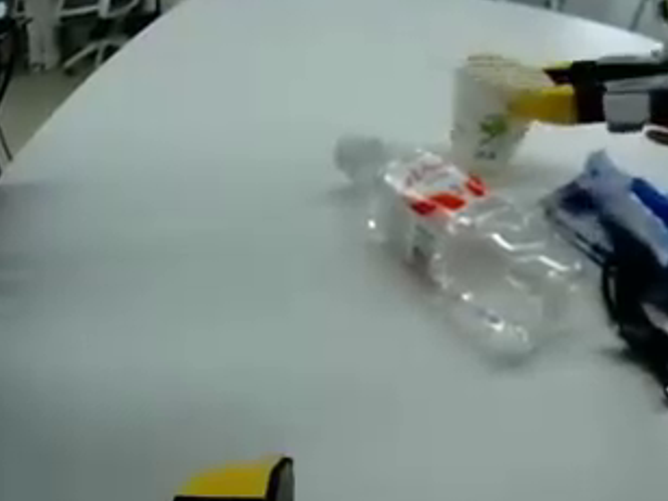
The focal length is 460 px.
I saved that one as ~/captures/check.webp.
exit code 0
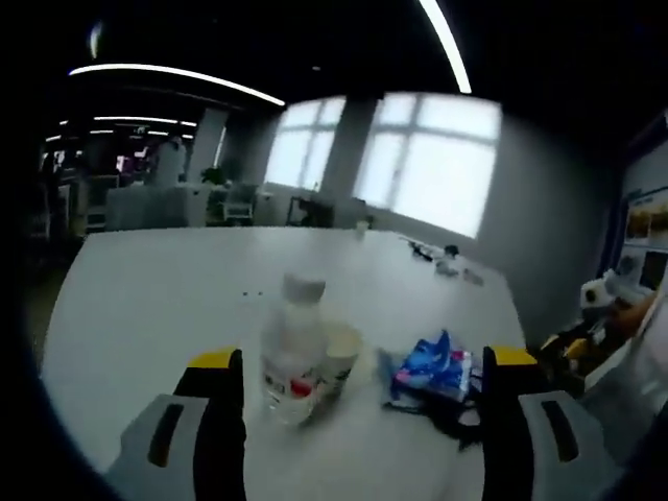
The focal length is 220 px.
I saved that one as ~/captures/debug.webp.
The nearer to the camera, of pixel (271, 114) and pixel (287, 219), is pixel (287, 219).
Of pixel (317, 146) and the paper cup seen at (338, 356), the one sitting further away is pixel (317, 146).
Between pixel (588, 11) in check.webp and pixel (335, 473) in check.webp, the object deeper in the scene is pixel (588, 11) in check.webp.
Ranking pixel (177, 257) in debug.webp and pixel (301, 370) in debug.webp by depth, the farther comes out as pixel (177, 257) in debug.webp.
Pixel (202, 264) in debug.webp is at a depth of 48.2 centimetres.
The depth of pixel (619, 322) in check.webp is 22.7 centimetres.
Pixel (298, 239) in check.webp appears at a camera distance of 28.7 centimetres.
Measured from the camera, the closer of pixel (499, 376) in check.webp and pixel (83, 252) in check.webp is pixel (499, 376) in check.webp.
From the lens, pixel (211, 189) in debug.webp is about 251.0 centimetres away.
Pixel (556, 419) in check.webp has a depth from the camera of 19.1 centimetres.
